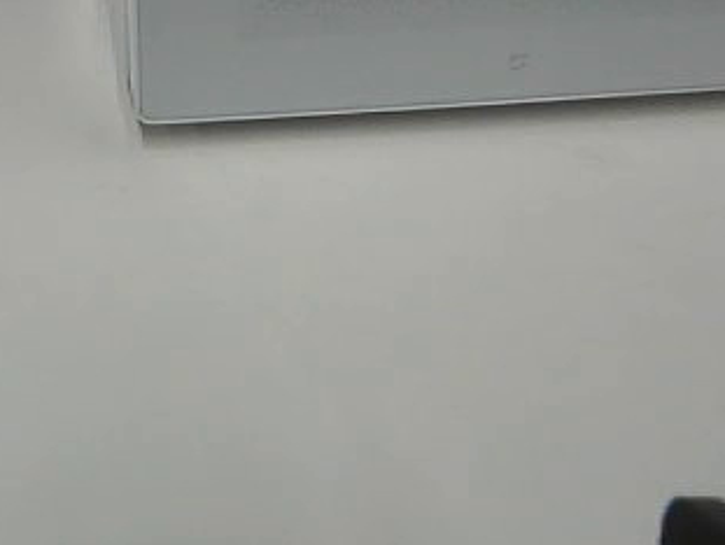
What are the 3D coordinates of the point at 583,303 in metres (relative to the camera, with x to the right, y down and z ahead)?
(0.093, 0.014, 0.499)

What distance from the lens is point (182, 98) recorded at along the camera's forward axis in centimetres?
50.6

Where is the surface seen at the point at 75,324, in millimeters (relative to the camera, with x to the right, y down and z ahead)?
(-116, 21, 456)

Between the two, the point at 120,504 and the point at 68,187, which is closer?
the point at 120,504

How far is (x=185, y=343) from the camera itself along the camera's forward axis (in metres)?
0.457

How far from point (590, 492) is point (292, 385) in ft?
0.388

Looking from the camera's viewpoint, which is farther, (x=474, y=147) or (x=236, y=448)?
(x=474, y=147)

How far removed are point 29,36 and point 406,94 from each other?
19.6 centimetres

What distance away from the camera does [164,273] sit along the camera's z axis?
481 millimetres

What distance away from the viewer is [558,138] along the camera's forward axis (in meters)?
0.569

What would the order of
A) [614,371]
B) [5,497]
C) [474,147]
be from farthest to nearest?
[474,147] > [614,371] > [5,497]

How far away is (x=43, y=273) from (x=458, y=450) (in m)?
0.185

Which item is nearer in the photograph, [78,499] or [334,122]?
[78,499]

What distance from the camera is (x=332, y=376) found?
45.6 centimetres

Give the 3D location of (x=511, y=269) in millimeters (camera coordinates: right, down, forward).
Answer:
(64, -1, 507)

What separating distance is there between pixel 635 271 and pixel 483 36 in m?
0.123

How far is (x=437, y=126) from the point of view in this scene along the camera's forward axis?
564 mm

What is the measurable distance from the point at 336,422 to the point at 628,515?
11.1 centimetres

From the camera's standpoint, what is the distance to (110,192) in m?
0.509

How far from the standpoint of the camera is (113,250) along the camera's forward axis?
1.594ft

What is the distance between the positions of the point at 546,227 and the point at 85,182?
0.208m

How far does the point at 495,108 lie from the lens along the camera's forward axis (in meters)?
0.577

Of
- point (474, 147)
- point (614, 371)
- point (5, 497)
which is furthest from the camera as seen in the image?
point (474, 147)
